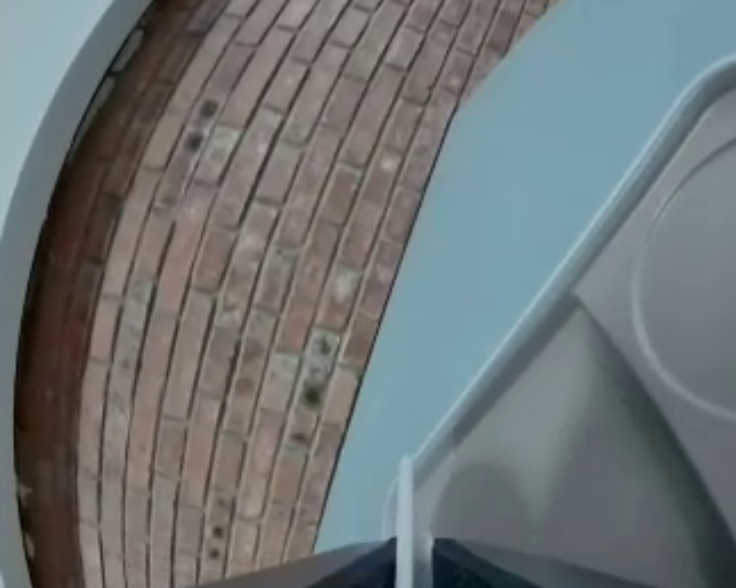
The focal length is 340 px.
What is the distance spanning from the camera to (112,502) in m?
0.59

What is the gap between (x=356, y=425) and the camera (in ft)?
1.97

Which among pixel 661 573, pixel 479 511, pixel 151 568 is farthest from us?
pixel 151 568

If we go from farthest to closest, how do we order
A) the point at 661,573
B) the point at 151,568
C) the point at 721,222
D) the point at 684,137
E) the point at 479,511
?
the point at 151,568
the point at 479,511
the point at 684,137
the point at 721,222
the point at 661,573

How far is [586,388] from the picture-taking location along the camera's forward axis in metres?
0.11

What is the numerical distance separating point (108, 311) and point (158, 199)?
23.3cm

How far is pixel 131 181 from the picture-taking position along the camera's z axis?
2.105 ft

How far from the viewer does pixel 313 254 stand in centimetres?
67.6

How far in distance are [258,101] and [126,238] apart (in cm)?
36.4

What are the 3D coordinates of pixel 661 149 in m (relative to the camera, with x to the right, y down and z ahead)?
(0.113, -0.066, 0.110)

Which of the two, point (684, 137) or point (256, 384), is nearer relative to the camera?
point (684, 137)

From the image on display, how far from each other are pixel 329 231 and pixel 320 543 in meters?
0.64

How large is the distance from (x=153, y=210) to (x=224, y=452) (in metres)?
0.49

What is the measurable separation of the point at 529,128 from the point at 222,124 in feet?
1.96

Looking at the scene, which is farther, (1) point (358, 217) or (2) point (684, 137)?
(1) point (358, 217)

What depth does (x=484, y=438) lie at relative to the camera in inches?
6.66

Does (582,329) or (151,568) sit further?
(151,568)

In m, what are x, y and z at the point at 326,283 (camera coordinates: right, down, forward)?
(-0.079, -0.021, 0.676)

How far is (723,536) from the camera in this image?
0.04m

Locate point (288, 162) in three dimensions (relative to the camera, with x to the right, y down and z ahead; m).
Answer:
(-0.155, -0.255, 0.681)

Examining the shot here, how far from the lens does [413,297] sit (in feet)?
1.67

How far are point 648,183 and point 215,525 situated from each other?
86.3 cm

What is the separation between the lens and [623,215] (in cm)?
12.3
